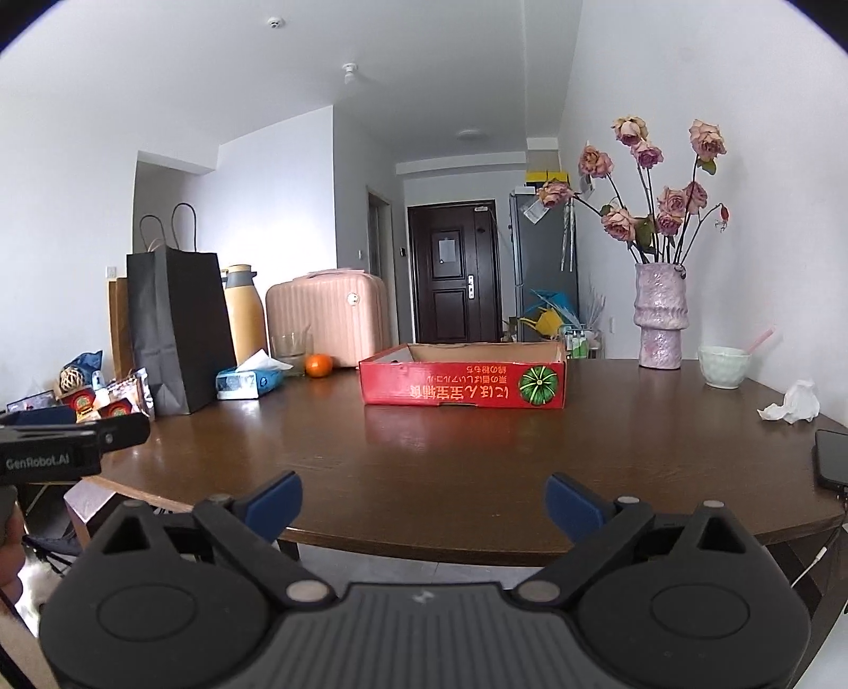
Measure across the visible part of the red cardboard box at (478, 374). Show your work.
Physical span ≈ 32.2 cm
Opposite edges: (359, 374), (565, 374)
Apparent span = 565 − 359 = 206 px
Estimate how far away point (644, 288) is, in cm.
77.2
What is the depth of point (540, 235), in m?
3.140
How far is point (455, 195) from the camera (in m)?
4.814
